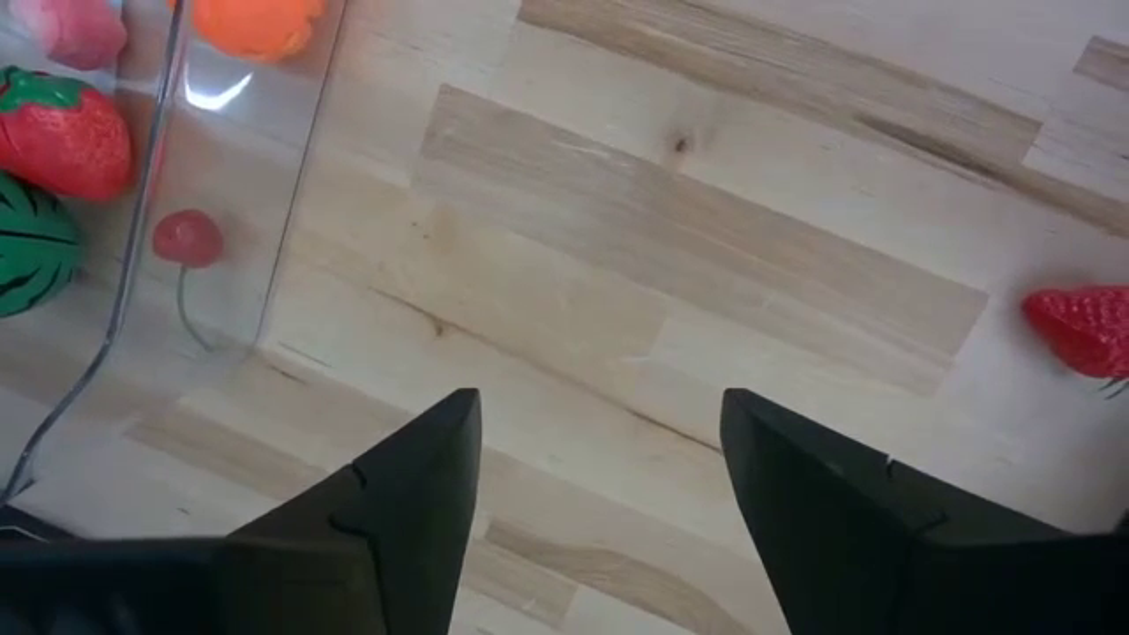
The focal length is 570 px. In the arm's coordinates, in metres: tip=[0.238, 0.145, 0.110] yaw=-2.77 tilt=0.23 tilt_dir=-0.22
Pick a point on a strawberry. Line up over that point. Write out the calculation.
Strawberry: pixel (64, 131)
Where the gripper would land: (646, 293)
Error right in the image ≈ -0.209 m
Error up in the image ≈ 0.060 m
Image right, in the arm's axes = (cos(yaw), sin(yaw)) = (cos(-2.77), sin(-2.77)) = (-0.932, -0.363)
Image up, in the arm's axes = (-sin(yaw), cos(yaw)) = (0.363, -0.932)
Move = error right × image right + error up × image up = -0.209 × (-0.932, -0.363) + 0.060 × (0.363, -0.932) = (0.217, 0.020) m
Target = tip + move = (0.238, 0.145) + (0.217, 0.020) = (0.455, 0.165) m
Distance to move = √(0.217² + 0.020²) = 0.218 m
Already lined up (within 0.02 m)? 0.218 ≥ 0.02, so no
